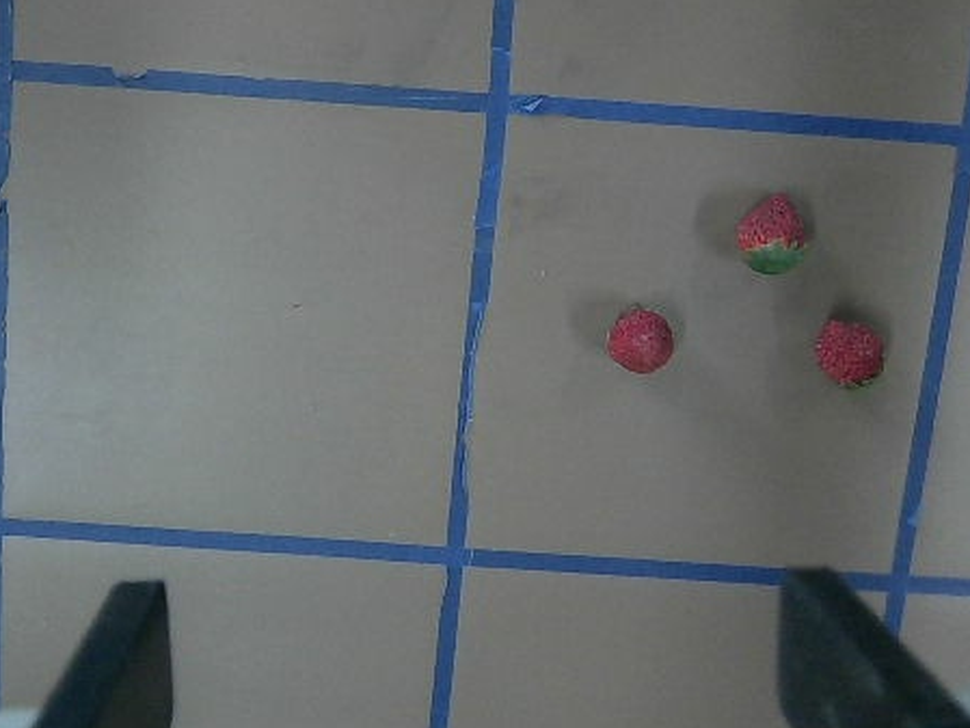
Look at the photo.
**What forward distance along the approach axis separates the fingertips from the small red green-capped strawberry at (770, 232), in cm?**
32.3 cm.

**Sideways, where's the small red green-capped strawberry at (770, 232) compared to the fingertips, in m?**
Right 0.164 m.

